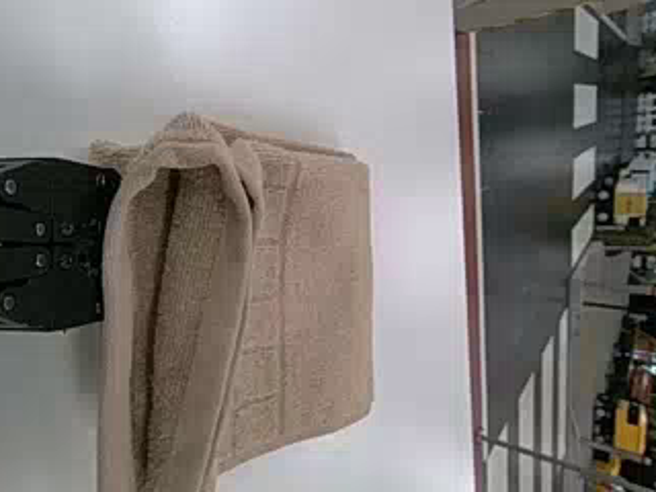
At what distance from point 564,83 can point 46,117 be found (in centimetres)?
623.7

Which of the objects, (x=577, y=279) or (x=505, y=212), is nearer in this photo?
(x=505, y=212)

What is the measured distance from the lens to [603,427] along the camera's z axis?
26.973 ft

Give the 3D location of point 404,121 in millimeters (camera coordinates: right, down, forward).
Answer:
(73, -119, 433)

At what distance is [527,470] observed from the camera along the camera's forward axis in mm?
4678

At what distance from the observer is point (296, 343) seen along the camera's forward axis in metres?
0.260

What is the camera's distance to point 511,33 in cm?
364.3

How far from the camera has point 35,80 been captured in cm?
17.2

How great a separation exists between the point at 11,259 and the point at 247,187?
0.107m

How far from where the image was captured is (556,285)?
17.827 feet

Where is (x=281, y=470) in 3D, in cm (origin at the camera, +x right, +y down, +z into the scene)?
(-3.3, 16.0, 31.3)

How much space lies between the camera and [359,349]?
31.5 cm

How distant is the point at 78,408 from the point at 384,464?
12.91 inches

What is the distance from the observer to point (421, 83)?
45.8cm

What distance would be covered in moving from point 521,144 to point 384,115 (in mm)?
4045

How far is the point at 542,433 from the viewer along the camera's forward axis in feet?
16.760

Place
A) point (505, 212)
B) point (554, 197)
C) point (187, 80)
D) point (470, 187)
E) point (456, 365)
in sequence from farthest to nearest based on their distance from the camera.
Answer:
point (554, 197), point (505, 212), point (470, 187), point (456, 365), point (187, 80)

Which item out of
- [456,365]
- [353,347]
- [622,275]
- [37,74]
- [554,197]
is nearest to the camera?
[37,74]

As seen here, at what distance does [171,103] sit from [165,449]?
0.564 feet

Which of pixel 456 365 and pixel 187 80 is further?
pixel 456 365

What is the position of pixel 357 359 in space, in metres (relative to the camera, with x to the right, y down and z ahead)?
(0.020, 0.080, 0.314)

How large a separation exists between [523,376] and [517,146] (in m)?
2.163

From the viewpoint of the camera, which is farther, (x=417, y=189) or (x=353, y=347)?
(x=417, y=189)
